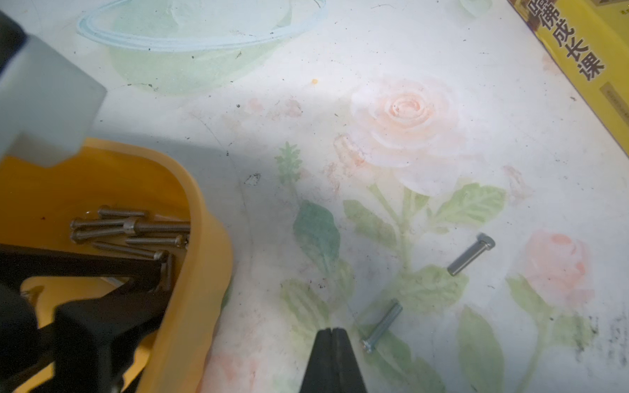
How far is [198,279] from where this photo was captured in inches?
4.30

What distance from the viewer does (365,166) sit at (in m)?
0.189

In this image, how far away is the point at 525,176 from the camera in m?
0.175

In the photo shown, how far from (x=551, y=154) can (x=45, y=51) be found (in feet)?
0.937

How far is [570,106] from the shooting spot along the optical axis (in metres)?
0.196

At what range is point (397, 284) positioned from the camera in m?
0.153

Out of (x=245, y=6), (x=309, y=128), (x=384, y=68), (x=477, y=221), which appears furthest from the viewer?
(x=245, y=6)

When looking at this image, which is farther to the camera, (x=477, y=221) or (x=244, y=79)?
(x=244, y=79)

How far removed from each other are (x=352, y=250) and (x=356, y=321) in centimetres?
4.2

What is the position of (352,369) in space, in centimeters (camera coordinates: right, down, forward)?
(1.2, 4.9, 6.9)

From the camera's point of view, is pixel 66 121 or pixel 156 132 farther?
pixel 156 132

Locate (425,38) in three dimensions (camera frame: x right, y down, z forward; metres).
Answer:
(0.114, -0.150, 0.241)

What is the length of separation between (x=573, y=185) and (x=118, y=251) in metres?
0.340

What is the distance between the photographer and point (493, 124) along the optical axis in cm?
19.5

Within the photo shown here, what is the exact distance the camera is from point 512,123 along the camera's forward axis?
7.65 inches

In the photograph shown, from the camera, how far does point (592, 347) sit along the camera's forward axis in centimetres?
13.0

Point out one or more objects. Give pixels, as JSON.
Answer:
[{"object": "box", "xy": [200, 277]}]

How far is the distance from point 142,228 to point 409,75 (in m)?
0.253
